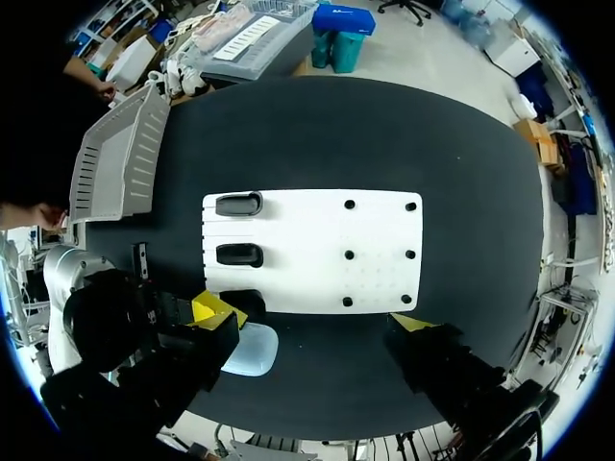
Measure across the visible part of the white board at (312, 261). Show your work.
Actual size ~ 15.6 cm
Edges: (312, 190), (312, 312)
Apparent size = 312 - 190 = 122 px
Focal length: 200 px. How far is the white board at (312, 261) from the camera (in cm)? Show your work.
Distance = focal length * actual size / apparent size = 200 * 15.6 / 122 = 25.6 cm
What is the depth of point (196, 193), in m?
0.263
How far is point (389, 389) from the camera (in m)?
0.264
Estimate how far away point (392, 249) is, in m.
0.241
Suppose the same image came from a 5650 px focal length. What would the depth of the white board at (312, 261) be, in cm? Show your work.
Distance = focal length * actual size / apparent size = 5650 * 15.6 / 122 = 722.5 cm
